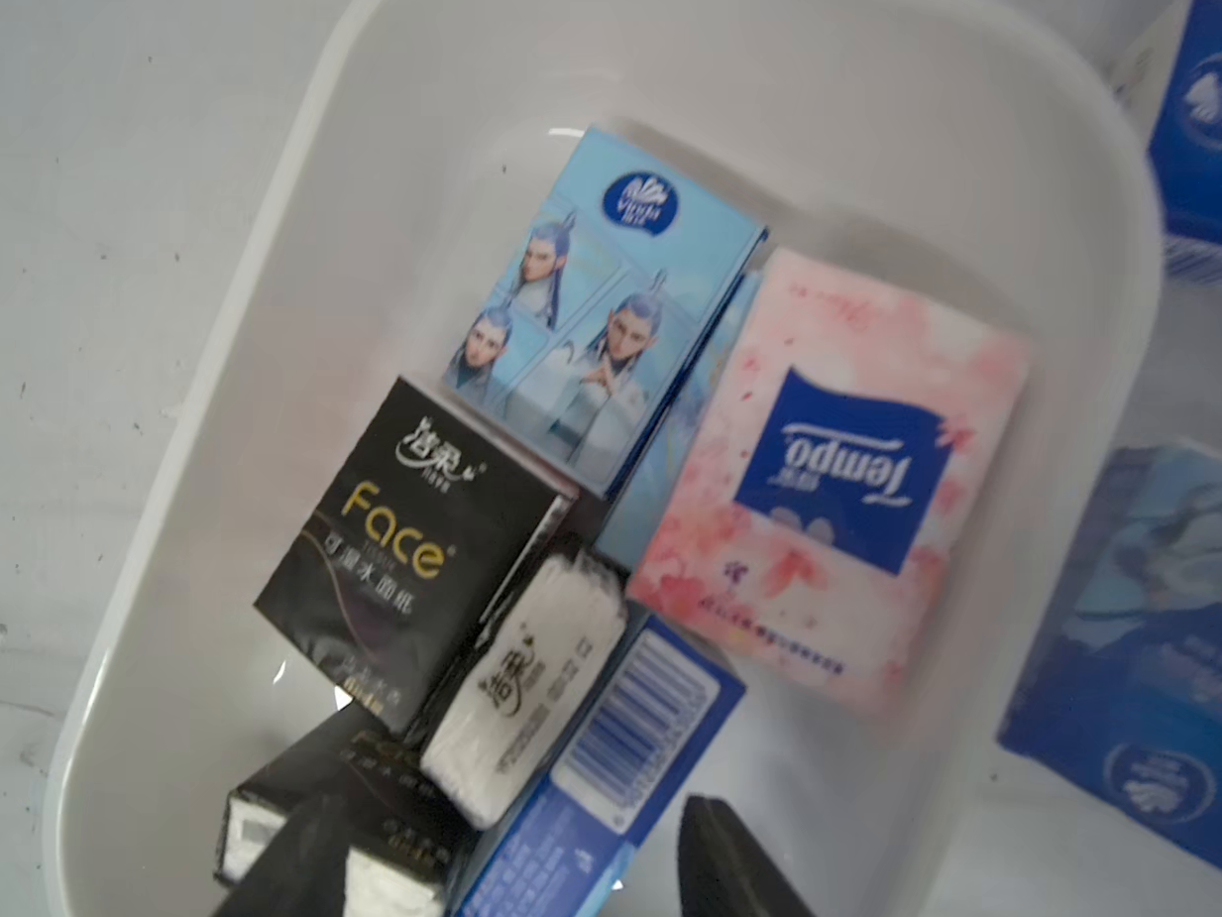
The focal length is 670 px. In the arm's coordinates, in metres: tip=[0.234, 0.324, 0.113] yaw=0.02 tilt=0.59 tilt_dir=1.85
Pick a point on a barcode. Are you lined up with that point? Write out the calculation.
Barcode: at (605, 767)
Going straight down, the gripper lands at: (547, 760)
Error right in the image ≈ 0.011 m
Error up in the image ≈ -0.002 m
Image right, in the arm's axes = (cos(yaw), sin(yaw)) = (cos(0.02), sin(0.02)) = (1.000, 0.020)
Image up, in the arm's axes = (-sin(yaw), cos(yaw)) = (-0.020, 1.000)
Move = error right × image right + error up × image up = 0.011 × (1.000, 0.020) + (-0.002) × (-0.020, 1.000) = (0.011, -0.002) m
Goal = tip + move = (0.234, 0.324) + (0.011, -0.002) = (0.245, 0.322) m
Distance to move = √(0.011² + (-0.002)²) = 0.011 m
Lined up (within 0.02 m)? 0.011 < 0.02, so yes
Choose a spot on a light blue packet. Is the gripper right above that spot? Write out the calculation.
Light blue packet: at (600, 303)
Going straight down, the gripper lands at: (547, 760)
Error right in the image ≈ 0.009 m
Error up in the image ≈ 0.093 m
Image right, in the arm's axes = (cos(yaw), sin(yaw)) = (cos(0.02), sin(0.02)) = (1.000, 0.020)
Image up, in the arm's axes = (-sin(yaw), cos(yaw)) = (-0.020, 1.000)
Move = error right × image right + error up × image up = 0.009 × (1.000, 0.020) + 0.093 × (-0.020, 1.000) = (0.007, 0.093) m
Goal = tip + move = (0.234, 0.324) + (0.007, 0.093) = (0.241, 0.417) m
Distance to move = √(0.007² + 0.093²) = 0.093 m
Lined up (within 0.02 m)? 0.093 ≥ 0.02, so no
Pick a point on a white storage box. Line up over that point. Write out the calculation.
White storage box: at (718, 7)
Going straight down, the gripper lands at: (547, 760)
Error right in the image ≈ 0.036 m
Error up in the image ≈ 0.144 m
Image right, in the arm's axes = (cos(yaw), sin(yaw)) = (cos(0.02), sin(0.02)) = (1.000, 0.020)
Image up, in the arm's axes = (-sin(yaw), cos(yaw)) = (-0.020, 1.000)
Move = error right × image right + error up × image up = 0.036 × (1.000, 0.020) + 0.144 × (-0.020, 1.000) = (0.033, 0.145) m
Goal = tip + move = (0.234, 0.324) + (0.033, 0.145) = (0.267, 0.469) m
Distance to move = √(0.033² + 0.145²) = 0.149 m
Lined up before moving (within 0.02 m)? 0.149 ≥ 0.02, so no
